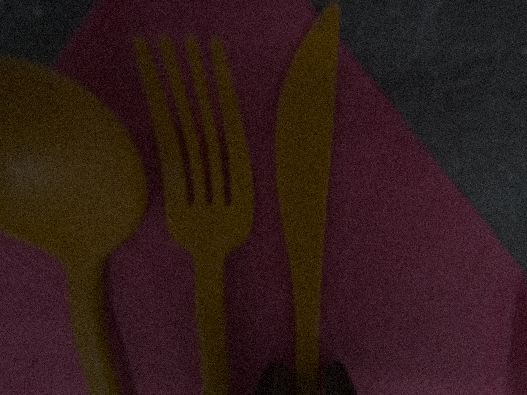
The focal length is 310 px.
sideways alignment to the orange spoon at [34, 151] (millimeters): 57 to the left
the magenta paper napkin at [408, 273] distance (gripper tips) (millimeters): 45
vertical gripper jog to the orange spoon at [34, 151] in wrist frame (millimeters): 67 up
